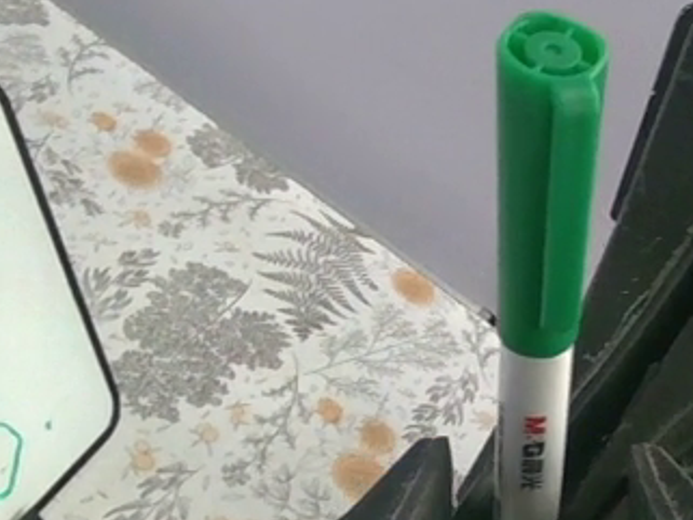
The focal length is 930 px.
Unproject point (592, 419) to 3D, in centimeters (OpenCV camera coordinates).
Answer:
(4.2, 2.7, 15.5)

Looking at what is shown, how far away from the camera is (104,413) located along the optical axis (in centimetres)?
56.3

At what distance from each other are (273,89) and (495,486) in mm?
789

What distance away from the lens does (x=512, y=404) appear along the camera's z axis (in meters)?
0.13

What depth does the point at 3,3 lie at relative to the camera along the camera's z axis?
859 millimetres

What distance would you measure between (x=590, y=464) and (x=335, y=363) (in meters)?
0.57

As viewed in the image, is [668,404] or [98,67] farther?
[98,67]

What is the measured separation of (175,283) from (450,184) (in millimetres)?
275

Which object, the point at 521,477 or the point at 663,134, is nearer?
the point at 521,477

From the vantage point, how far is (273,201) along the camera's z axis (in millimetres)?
819

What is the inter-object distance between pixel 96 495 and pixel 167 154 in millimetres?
324

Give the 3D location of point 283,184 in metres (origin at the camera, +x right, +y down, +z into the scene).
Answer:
(-0.049, -0.064, 0.841)

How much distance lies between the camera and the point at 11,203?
1.640ft

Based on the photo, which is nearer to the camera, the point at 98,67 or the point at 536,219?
the point at 536,219

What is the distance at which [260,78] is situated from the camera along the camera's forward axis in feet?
2.96

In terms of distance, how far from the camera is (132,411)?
61.7 cm

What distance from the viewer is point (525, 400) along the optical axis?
12.5 centimetres

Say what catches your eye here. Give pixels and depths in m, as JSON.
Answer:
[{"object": "marker", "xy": [545, 244], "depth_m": 0.109}]
